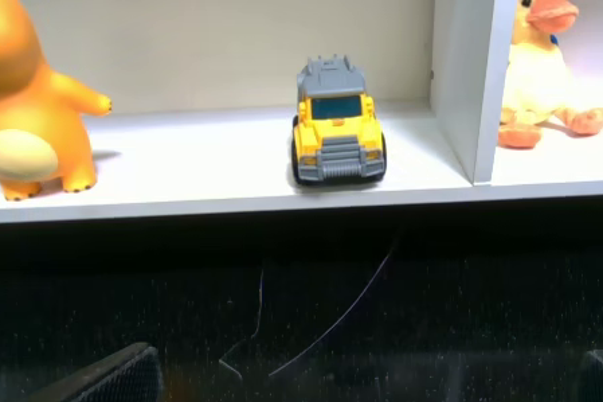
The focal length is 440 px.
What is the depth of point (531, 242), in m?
0.399
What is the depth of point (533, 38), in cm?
34.0
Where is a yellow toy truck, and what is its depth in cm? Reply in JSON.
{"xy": [340, 141], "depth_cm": 27.1}
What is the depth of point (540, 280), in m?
0.355
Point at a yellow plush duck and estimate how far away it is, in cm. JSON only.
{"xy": [540, 94], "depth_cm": 34.5}
